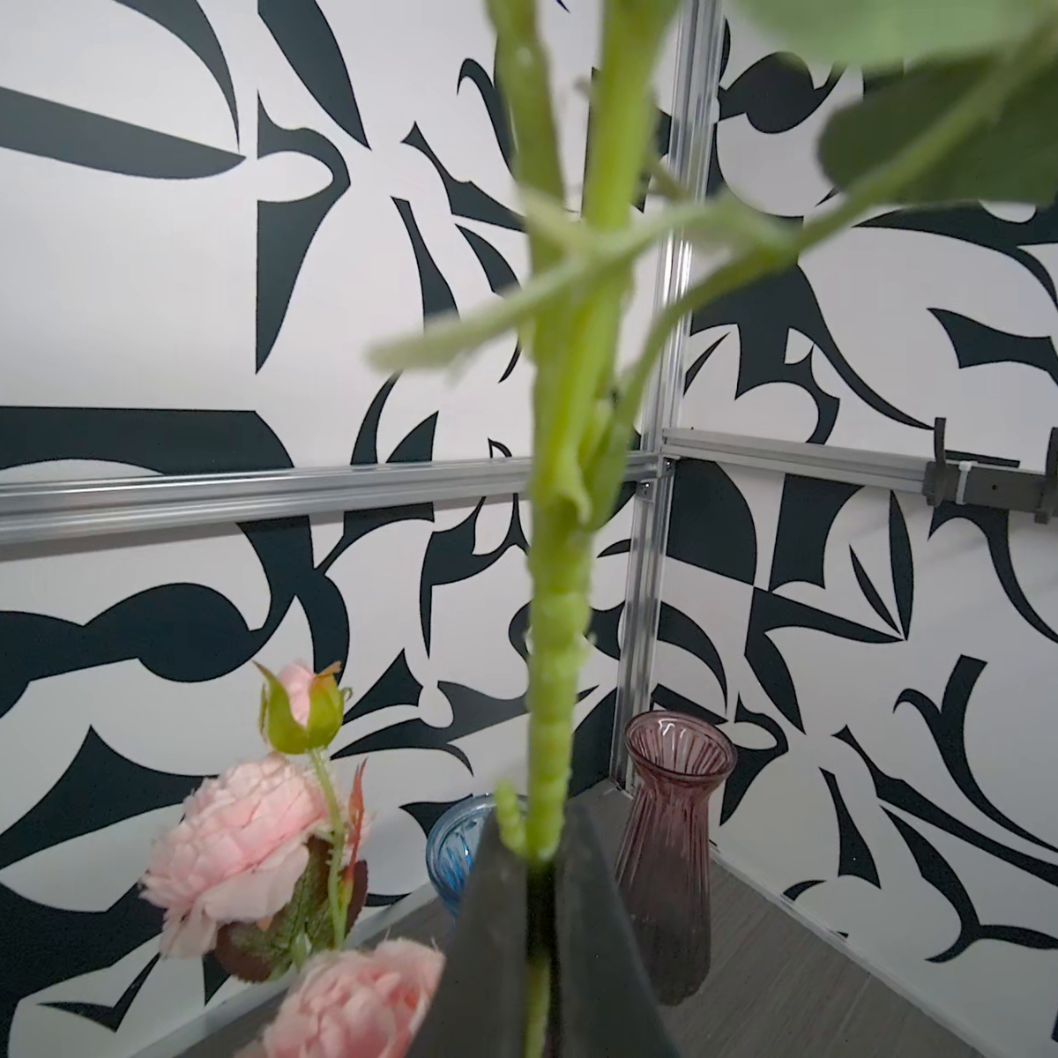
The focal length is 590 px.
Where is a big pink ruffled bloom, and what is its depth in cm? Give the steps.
Pixel: (226, 865)
Endpoints: (196, 791), (267, 916)
Size in the image = sqrt((267 - 196)^2 + (916 - 791)^2) = 144 px
Actual size ≈ 4.6 cm
Depth = focal length * actual size / size in the image = 590 * 4.6 / 144 = 18.8 cm
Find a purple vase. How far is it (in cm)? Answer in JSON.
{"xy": [684, 755], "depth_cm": 53.2}
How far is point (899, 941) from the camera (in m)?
0.611
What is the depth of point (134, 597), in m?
0.429
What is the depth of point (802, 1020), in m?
0.518
